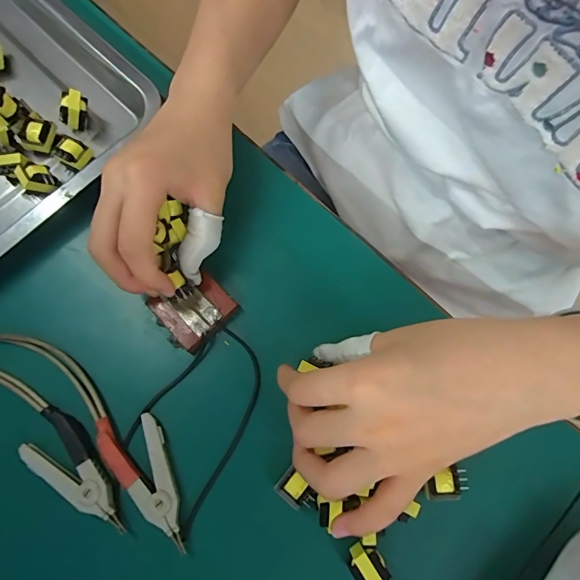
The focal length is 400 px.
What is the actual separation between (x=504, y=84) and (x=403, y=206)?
0.512ft

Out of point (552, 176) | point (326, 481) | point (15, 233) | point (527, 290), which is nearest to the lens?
point (326, 481)

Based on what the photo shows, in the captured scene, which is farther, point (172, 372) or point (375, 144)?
point (375, 144)

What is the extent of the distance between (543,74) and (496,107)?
0.038 m

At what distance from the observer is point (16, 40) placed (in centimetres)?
36.7

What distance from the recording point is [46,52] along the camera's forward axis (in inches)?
14.37

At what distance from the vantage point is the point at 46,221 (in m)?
0.298

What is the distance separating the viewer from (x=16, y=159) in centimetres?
30.8

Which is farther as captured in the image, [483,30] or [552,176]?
[552,176]

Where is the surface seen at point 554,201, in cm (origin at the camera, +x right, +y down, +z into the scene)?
(17.5, -5.8, 27.2)

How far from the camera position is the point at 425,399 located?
194 mm

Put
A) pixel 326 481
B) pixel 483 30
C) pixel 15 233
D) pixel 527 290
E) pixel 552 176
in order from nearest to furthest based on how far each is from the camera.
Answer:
pixel 326 481
pixel 483 30
pixel 552 176
pixel 15 233
pixel 527 290

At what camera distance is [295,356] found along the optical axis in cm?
29.0

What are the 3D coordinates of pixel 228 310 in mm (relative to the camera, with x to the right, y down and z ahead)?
(-45, 15, 290)

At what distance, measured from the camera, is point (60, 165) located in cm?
32.8

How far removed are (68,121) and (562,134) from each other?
1.149 feet

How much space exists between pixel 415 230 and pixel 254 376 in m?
0.216

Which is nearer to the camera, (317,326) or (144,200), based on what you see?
(144,200)

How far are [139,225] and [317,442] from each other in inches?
6.32

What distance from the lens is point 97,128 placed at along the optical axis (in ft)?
1.114

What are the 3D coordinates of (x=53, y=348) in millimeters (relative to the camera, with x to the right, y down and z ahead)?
(-170, 42, 286)

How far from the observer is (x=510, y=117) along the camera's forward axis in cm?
26.4

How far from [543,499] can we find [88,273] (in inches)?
13.96
